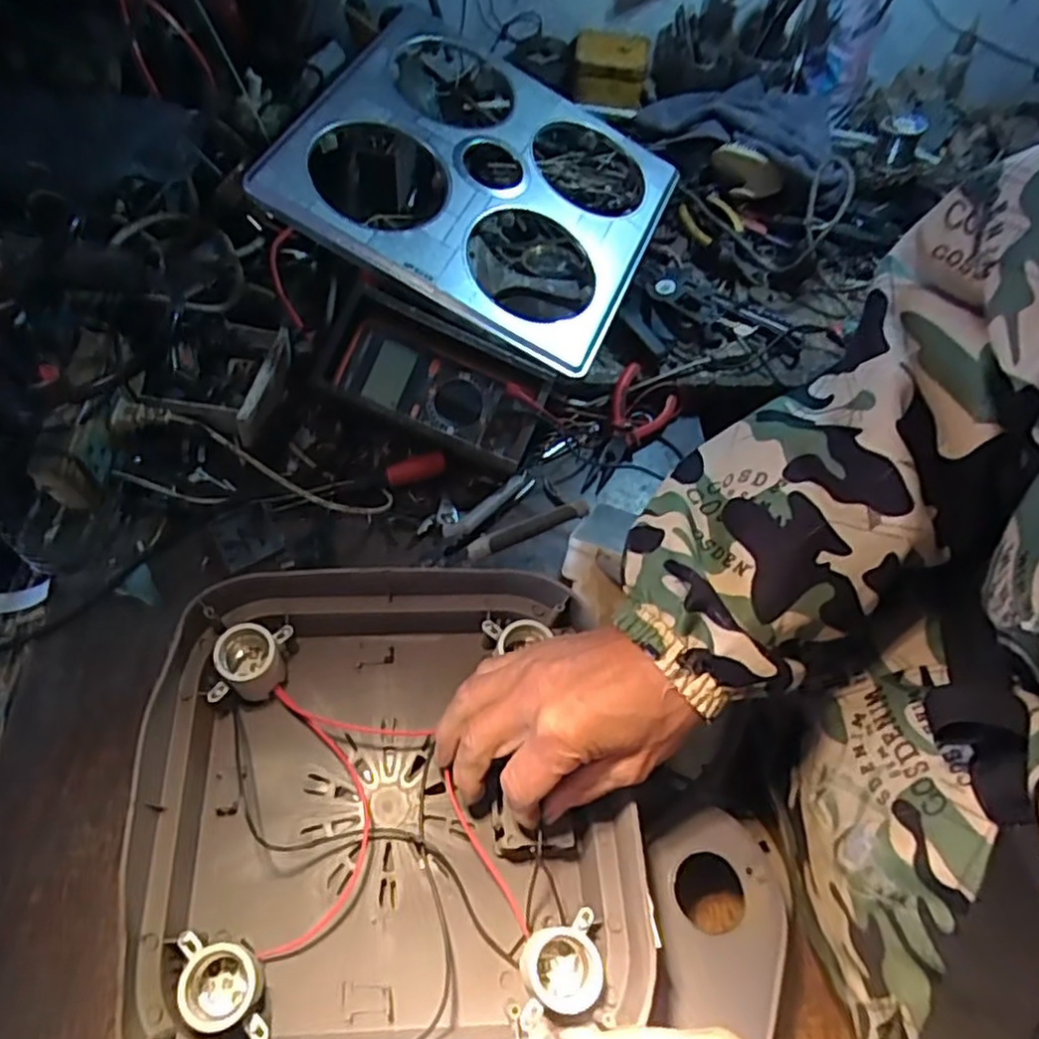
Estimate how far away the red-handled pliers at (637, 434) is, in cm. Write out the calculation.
Edge pixels: (667, 389), (597, 492)
Physical size across the view ≈ 12.6 cm
Size in the image = √((667 - 597)² + (492 - 389)²) = 125 px
Focal length ≈ 700 px
Depth = focal length × physical size / size in the image = 700 × 12.6 / 125 = 70.6 cm
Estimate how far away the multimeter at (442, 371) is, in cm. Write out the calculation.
Edge pixels: (328, 332), (533, 439)
Physical size across the view ≈ 21.2 cm
Size in the image = √((533 - 328)² + (439 - 332)²) = 231 px
Depth = focal length × physical size / size in the image = 700 × 21.2 / 231 = 64.2 cm
